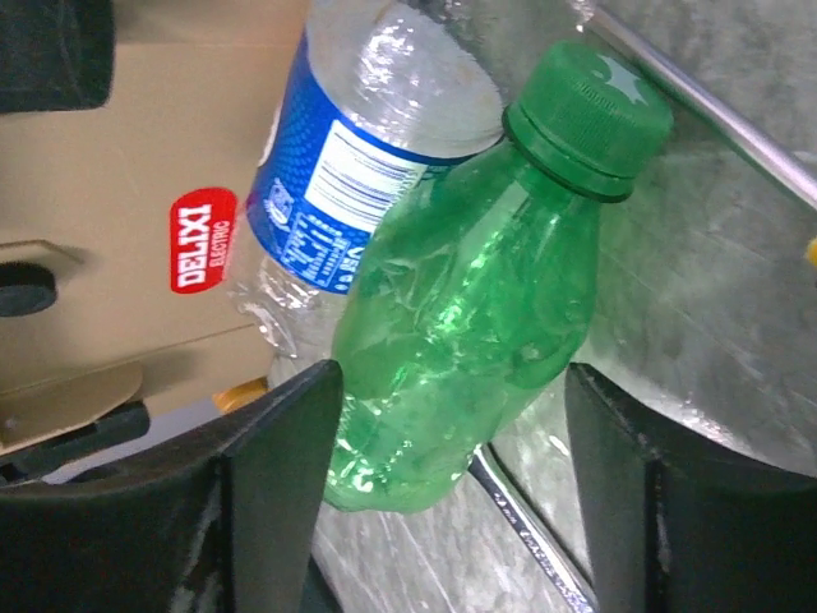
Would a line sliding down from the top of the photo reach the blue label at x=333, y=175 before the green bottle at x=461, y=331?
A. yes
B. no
A
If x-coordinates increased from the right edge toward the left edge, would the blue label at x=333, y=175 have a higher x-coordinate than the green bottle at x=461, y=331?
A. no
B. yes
B
